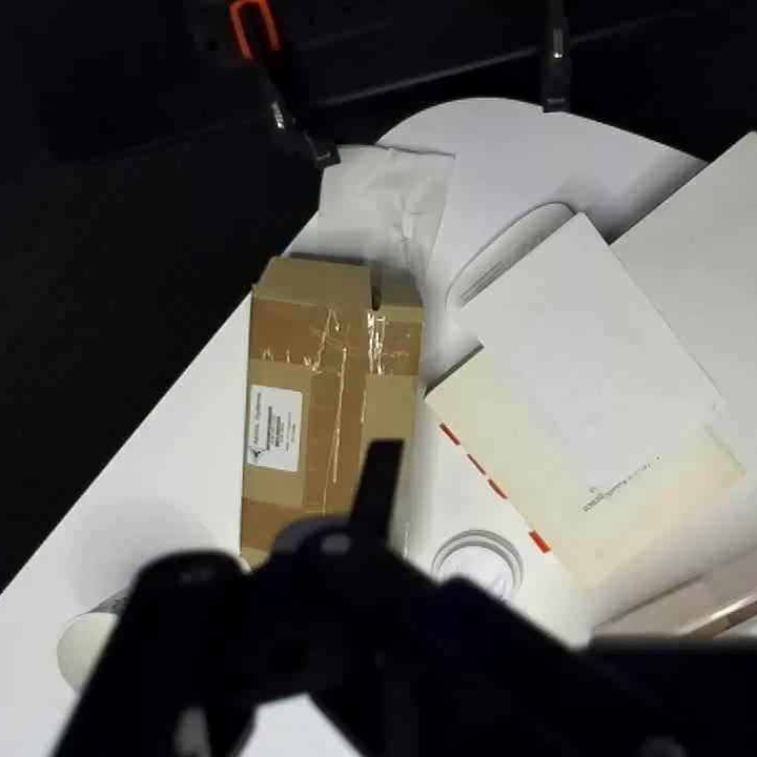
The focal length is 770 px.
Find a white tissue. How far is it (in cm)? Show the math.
Pixel: (383, 190)
Edges: (320, 189), (440, 220)
Size in the image = √((440 - 320)² + (220 - 189)²) = 124 px
Real size ≈ 11.2 cm
Depth = focal length × real size / size in the image = 770 × 11.2 / 124 = 69.5 cm
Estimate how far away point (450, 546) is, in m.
0.75
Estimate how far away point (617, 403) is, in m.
0.69
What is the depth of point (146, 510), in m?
0.77
